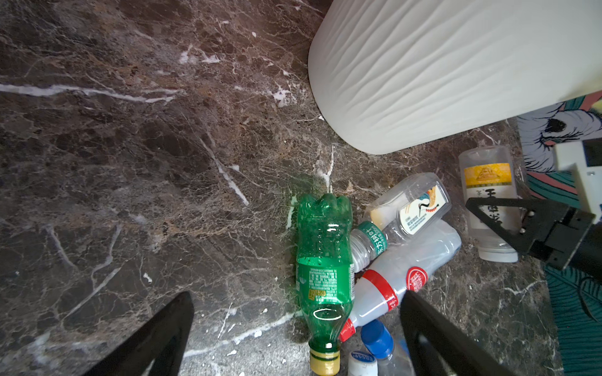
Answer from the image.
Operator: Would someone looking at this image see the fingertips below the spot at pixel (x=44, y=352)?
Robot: no
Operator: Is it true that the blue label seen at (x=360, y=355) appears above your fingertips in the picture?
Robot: no
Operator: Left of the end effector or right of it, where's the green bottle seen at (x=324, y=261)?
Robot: right
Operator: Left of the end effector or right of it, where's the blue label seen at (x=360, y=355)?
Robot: right
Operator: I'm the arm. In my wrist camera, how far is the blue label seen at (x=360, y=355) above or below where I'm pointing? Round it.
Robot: down 17 cm
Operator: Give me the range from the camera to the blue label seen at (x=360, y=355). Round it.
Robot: 23 cm
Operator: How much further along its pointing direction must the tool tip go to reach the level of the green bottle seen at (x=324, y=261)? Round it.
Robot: 9 cm
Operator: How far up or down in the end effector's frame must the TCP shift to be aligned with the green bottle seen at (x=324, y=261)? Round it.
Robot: down 7 cm
